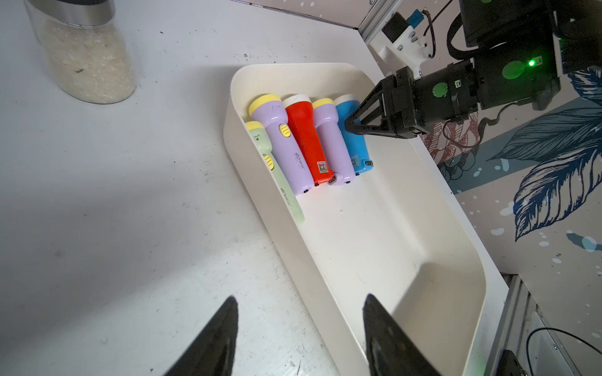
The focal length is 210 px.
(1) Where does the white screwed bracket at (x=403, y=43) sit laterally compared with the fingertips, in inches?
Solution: 5.3 inches to the right.
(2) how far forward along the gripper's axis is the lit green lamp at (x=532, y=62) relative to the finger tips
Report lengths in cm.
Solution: About 15.5 centimeters along the axis.
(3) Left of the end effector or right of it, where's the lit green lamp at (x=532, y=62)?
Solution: Right, I think.
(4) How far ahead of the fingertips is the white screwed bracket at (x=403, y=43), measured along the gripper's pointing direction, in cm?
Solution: Approx. 25.7 centimeters.
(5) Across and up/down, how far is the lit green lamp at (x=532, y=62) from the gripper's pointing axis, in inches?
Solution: Move the gripper 8.3 inches to the right and 3.7 inches up.
